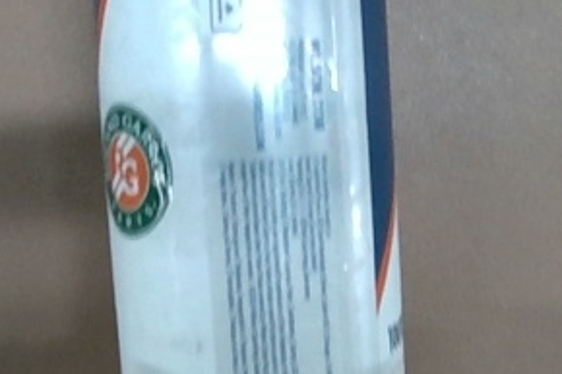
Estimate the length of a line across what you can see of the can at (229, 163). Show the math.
Physical size ≈ 6.4 cm
Edges: (106, 170), (394, 155)
Size in pixels = √((394 - 106)² + (170 - 155)²) = 288 px
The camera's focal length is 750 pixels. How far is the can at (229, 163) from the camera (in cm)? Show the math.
Depth = focal length × physical size / size in pixels = 750 × 6.4 / 288 = 16.7 cm
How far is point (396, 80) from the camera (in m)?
0.232
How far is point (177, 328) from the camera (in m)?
0.159
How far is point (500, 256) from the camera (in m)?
0.239
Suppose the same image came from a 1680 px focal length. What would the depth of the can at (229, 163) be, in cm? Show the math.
Depth = focal length × physical size / size in pixels = 1680 × 6.4 / 288 = 37.3 cm
